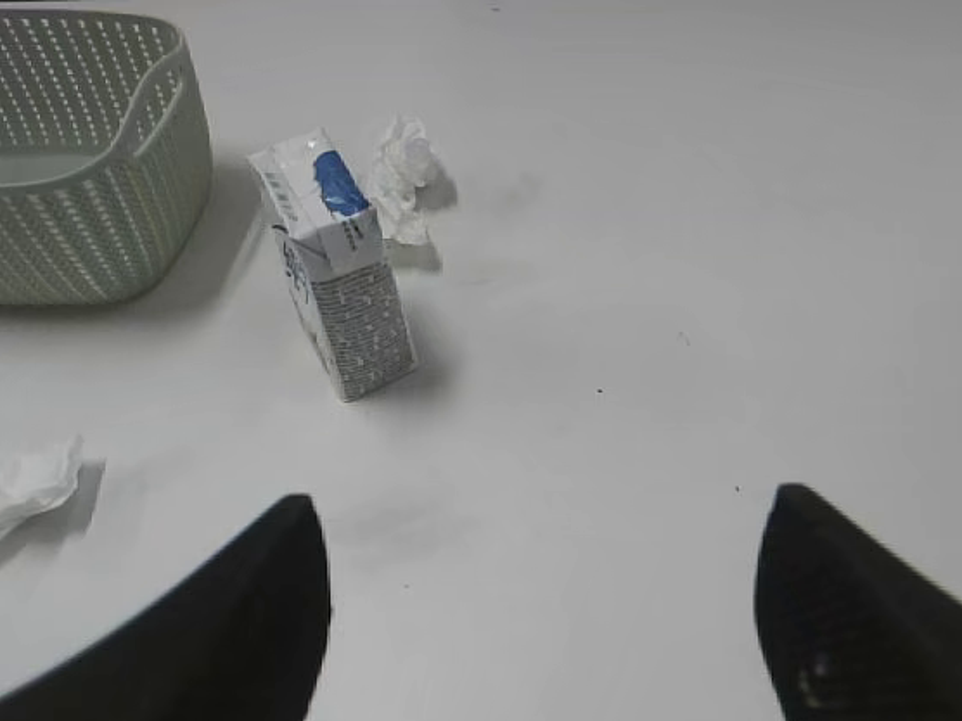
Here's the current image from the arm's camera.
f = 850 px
Please find the distance between the basket at 76,216 and the gripper's fingertips.
1) 10.3 centimetres
2) 67.3 centimetres
3) 19.3 centimetres
4) 36.0 centimetres
-> 4
